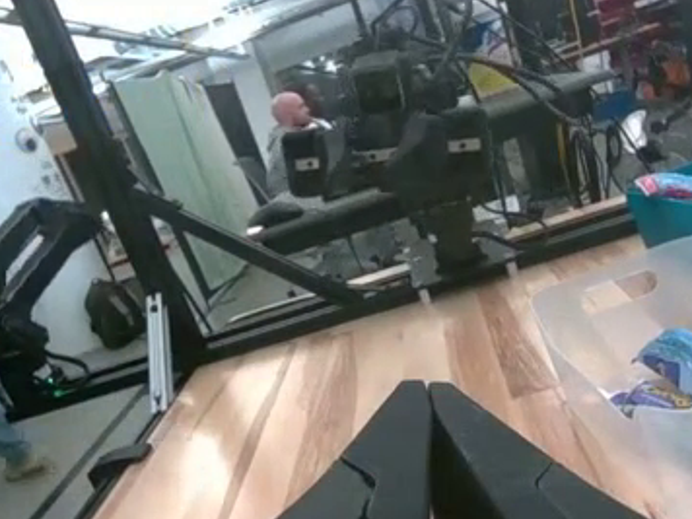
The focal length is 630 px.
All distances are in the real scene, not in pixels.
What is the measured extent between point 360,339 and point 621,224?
331mm

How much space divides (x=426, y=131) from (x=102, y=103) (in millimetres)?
424

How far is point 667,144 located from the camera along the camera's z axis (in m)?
3.501

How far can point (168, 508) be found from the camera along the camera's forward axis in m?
0.496

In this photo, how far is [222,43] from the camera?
427.5 cm

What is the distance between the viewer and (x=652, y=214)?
62.0cm

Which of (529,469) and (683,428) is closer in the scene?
(529,469)

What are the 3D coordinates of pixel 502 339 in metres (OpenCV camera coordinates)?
(0.146, 0.075, 0.581)

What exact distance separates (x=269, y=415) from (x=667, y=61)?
453.1cm

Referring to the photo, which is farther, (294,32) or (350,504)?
(294,32)

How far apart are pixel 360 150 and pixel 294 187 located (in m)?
0.073

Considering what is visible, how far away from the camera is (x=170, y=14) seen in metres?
4.205

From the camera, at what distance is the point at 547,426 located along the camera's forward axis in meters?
0.423

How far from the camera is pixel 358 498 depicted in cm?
6.3

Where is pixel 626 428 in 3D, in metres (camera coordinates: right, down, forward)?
(0.141, 0.085, 0.305)

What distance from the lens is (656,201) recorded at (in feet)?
1.974

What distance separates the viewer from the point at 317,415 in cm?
56.4

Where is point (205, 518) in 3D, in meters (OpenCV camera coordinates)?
(-0.105, 0.193, 0.462)

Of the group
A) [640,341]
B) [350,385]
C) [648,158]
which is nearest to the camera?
[640,341]

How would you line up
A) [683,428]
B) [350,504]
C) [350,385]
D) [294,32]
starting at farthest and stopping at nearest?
[294,32], [350,385], [683,428], [350,504]

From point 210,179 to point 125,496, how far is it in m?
4.347

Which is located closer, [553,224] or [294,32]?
[553,224]

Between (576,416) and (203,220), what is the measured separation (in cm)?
49.8
